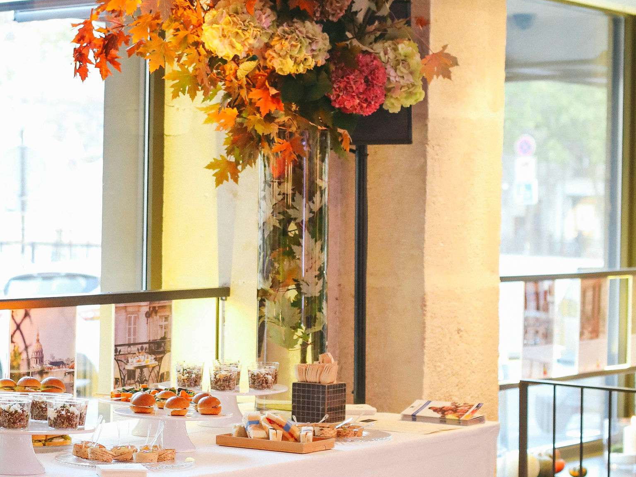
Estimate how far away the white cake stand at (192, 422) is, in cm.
318.4
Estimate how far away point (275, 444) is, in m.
3.299
